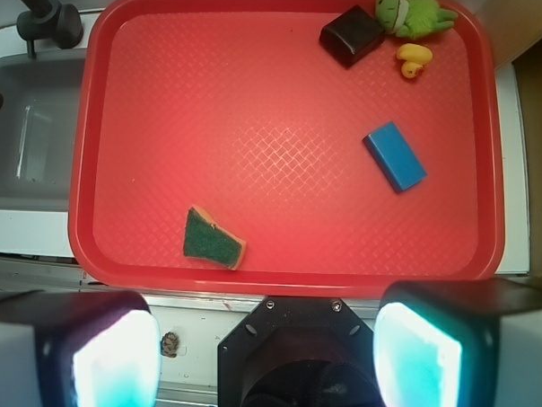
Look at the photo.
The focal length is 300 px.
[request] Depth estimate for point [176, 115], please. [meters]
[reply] 0.296 m
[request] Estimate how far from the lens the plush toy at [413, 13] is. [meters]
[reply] 0.277 m
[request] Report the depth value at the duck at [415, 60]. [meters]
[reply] 0.280 m
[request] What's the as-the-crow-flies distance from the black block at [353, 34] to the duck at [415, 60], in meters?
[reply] 0.065 m
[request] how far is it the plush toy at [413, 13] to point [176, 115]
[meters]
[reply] 0.254 m
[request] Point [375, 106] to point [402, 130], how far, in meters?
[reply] 0.036 m
